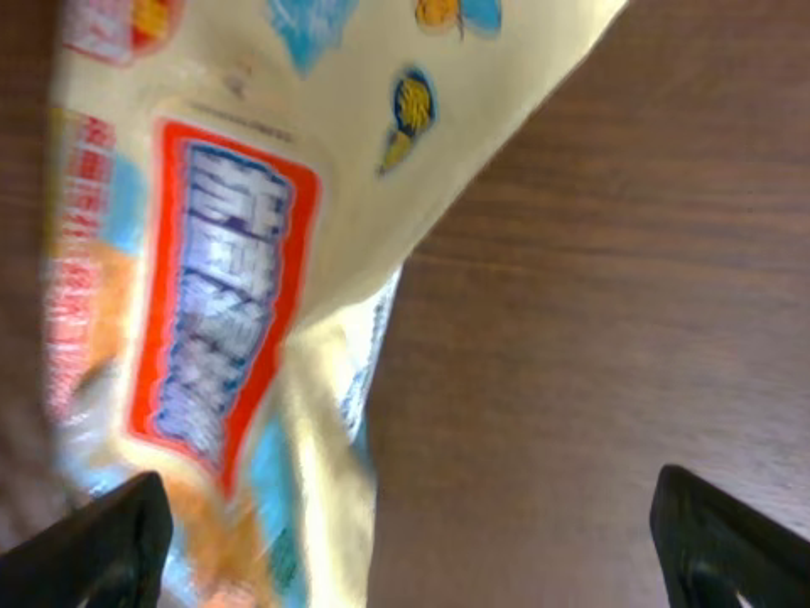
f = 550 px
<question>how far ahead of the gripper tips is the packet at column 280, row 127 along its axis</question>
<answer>45 millimetres</answer>
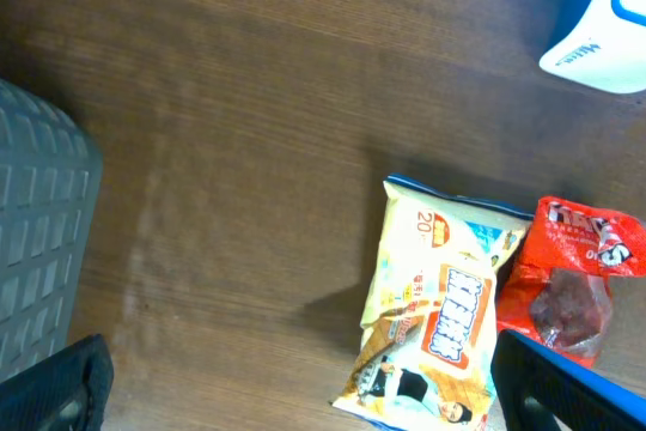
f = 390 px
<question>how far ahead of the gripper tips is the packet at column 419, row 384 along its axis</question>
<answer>151 millimetres</answer>
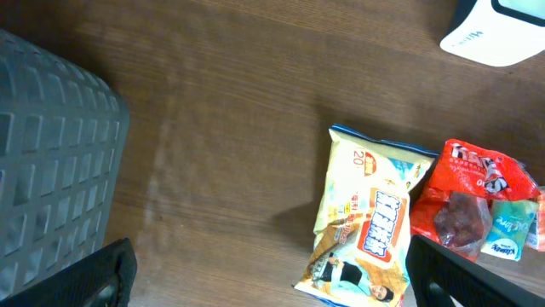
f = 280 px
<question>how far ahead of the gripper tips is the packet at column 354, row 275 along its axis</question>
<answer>149 millimetres</answer>
